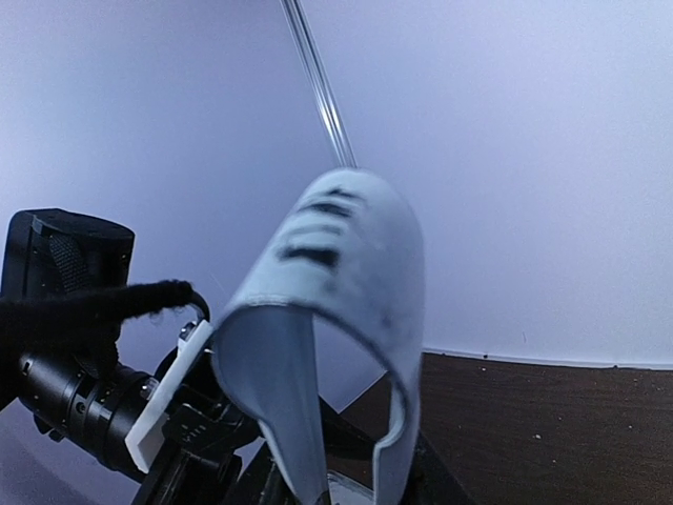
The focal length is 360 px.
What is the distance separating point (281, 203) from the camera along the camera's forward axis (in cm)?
65.9

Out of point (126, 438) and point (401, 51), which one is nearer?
point (126, 438)

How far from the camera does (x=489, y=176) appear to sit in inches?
22.27

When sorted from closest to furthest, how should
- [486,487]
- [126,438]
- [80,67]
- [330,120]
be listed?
[126,438] → [486,487] → [80,67] → [330,120]

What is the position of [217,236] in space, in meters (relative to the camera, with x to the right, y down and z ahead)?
(-0.207, -0.022, 0.569)

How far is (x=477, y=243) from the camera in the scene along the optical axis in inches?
24.57

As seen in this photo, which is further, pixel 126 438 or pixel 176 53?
pixel 176 53

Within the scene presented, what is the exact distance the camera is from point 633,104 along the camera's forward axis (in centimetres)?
35.7

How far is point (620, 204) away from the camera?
1.370 ft

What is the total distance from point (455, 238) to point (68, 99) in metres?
0.71

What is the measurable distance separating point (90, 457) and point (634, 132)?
0.94m

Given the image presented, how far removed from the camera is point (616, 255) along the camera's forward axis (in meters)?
0.44

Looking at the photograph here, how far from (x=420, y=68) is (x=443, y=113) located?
9.4 centimetres

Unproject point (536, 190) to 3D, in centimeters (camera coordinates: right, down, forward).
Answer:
(31.4, -9.4, 51.2)

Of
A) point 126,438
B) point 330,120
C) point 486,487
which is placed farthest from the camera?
point 330,120

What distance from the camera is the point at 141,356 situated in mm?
470

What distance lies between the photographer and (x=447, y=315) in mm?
724

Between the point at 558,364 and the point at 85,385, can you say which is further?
the point at 558,364

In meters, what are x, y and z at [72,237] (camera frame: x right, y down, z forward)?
(-0.120, -0.005, 0.127)

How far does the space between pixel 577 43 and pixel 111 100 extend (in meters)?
0.71

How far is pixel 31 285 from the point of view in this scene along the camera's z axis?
12.6 centimetres

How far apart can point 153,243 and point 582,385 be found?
718mm

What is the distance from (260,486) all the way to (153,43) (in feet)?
2.19
